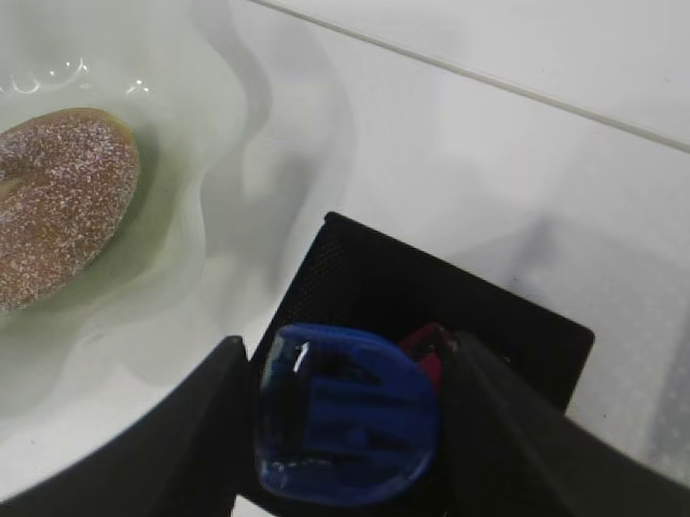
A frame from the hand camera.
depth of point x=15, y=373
~23.4 centimetres.

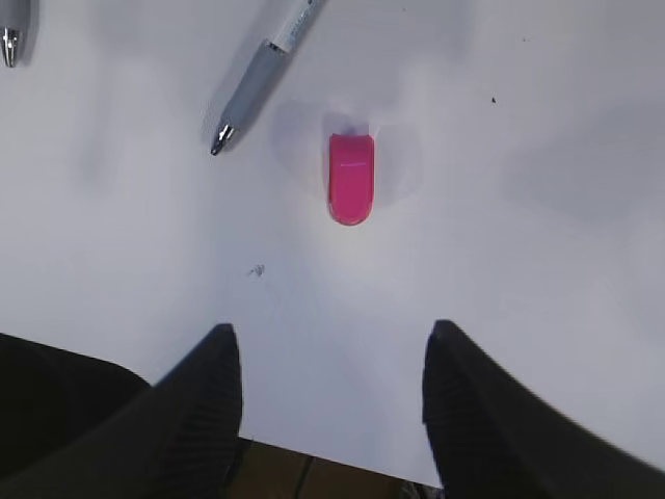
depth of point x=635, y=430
~28.6 centimetres.

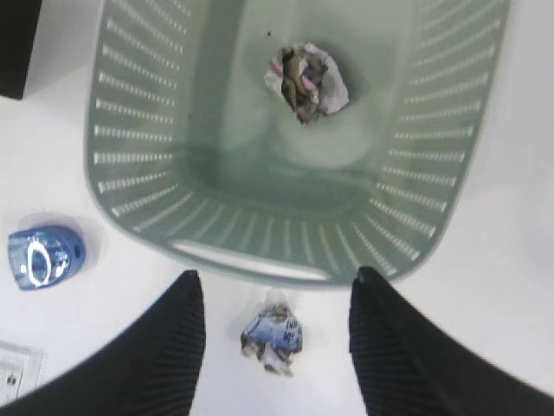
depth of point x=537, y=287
~26.4 centimetres.

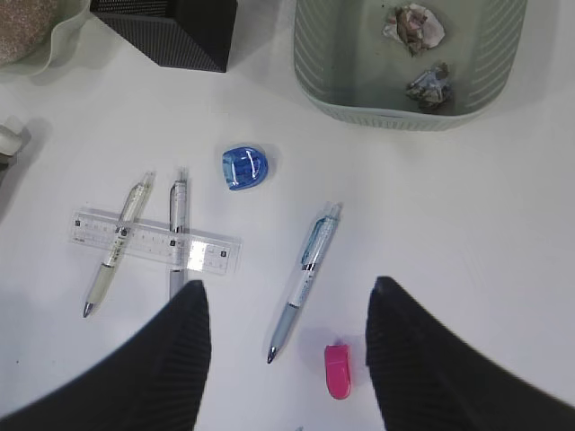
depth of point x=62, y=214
~44.8 centimetres.

